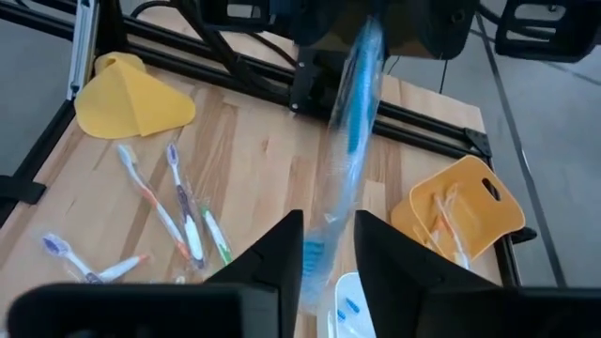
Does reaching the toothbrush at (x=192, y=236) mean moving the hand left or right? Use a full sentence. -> In this image, the toothbrush at (x=192, y=236) sits on the gripper's left.
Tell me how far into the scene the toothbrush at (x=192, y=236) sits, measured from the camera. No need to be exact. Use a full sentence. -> Measured from the camera, the toothbrush at (x=192, y=236) is 393 mm away.
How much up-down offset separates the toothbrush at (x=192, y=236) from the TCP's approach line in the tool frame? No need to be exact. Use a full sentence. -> To line the gripper up with the toothbrush at (x=192, y=236) in its own frame, it must move 162 mm down.
